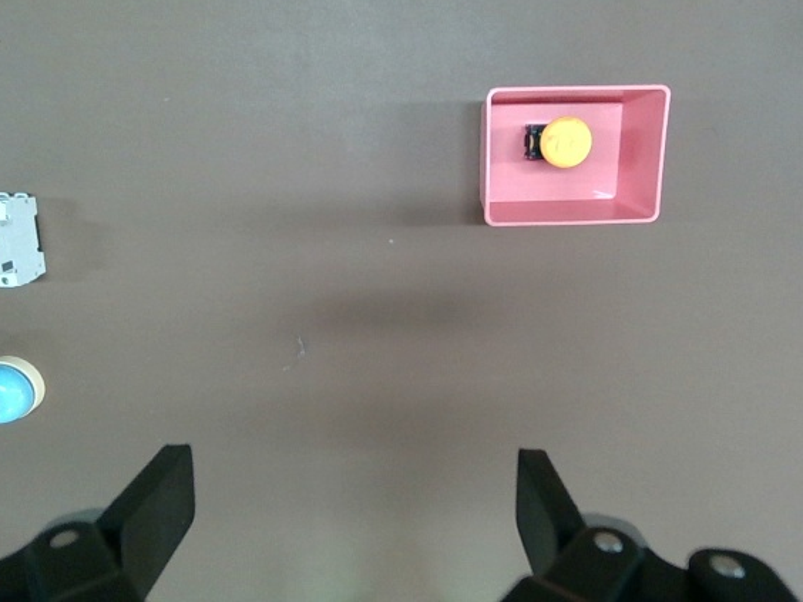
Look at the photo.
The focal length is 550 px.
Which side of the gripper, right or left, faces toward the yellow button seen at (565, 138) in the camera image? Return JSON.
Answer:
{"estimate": "right"}
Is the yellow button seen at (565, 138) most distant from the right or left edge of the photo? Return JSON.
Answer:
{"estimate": "left"}
